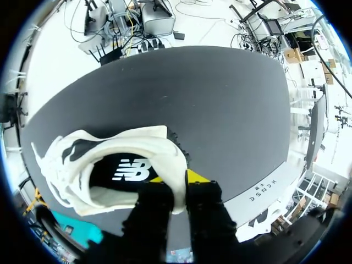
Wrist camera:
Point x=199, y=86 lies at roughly 0.209 metres from the camera.
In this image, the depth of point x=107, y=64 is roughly 0.172 metres.
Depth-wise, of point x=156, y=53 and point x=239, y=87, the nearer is point x=156, y=53.
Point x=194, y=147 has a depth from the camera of 0.227 metres.
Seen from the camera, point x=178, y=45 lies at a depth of 0.872 metres.
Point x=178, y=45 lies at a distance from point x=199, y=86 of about 0.965 metres.
